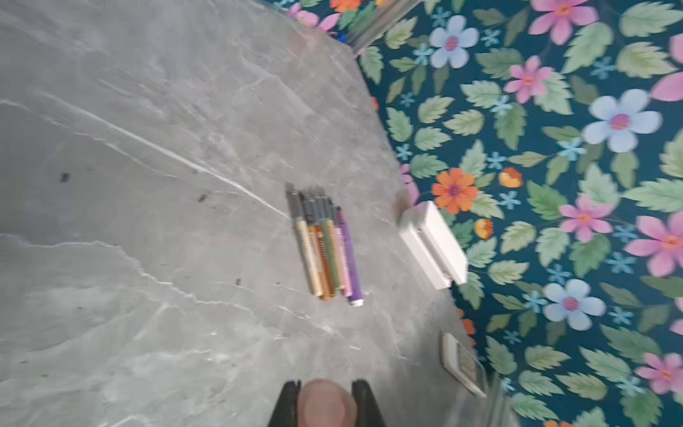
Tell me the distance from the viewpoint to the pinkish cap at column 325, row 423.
About 7.4 cm from the camera.
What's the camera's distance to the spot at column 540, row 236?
Around 60.9 cm.
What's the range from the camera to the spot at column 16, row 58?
21.3 cm, roughly.
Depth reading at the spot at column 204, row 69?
It's 34.2 cm away.
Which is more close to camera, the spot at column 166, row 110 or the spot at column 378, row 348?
The spot at column 166, row 110 is closest.
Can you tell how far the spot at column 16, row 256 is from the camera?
Roughly 17.9 cm from the viewpoint.
